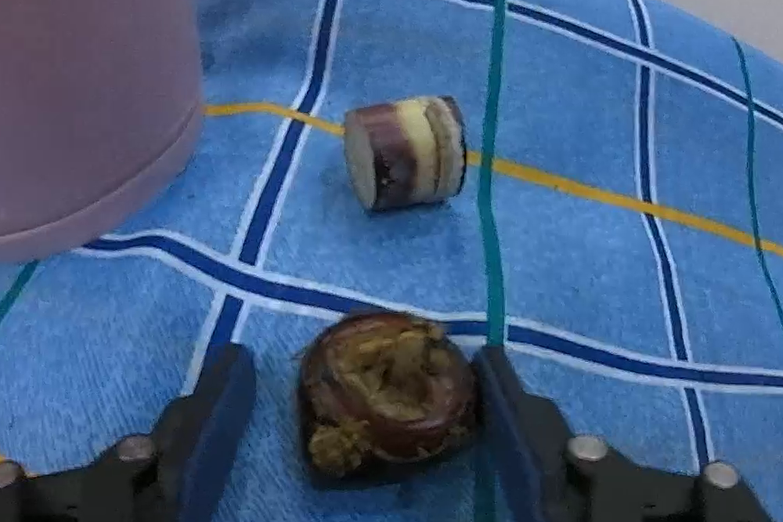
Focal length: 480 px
<question>How wide is the round dark brown fruit seen at (385,386) where the fingers would close on it?</question>
<answer>1.6 in</answer>
<question>Compute the depth of the round dark brown fruit seen at (385,386) in camera coordinates.</question>
<answer>4.0 in</answer>
